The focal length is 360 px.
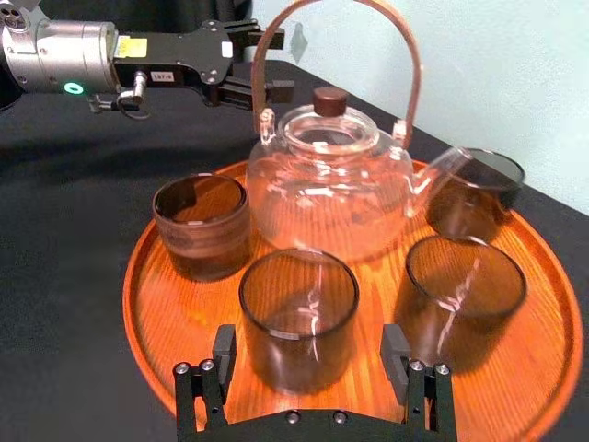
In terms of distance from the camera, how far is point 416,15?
18.81 inches

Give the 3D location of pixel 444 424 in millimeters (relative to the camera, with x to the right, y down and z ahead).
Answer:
(55, 74, 134)

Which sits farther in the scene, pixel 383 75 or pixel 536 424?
pixel 383 75

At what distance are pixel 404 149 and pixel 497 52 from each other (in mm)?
223

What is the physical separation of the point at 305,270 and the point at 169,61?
0.704 feet

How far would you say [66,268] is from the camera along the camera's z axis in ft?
0.995

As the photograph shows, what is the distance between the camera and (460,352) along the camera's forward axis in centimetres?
20.7

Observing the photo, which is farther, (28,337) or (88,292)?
(88,292)

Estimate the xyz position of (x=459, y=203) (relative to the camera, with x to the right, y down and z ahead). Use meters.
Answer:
(0.137, -0.019, 0.304)

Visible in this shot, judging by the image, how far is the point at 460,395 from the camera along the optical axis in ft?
0.692

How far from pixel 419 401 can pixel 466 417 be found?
0.277 feet

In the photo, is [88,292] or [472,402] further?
[88,292]

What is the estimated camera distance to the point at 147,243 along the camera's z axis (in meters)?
0.308

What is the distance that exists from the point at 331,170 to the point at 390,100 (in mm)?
370

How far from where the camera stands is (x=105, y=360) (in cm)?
23.5

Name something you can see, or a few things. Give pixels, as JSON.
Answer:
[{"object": "glass", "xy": [296, 308]}]

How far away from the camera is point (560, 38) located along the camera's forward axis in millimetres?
339

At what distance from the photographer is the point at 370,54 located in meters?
0.584
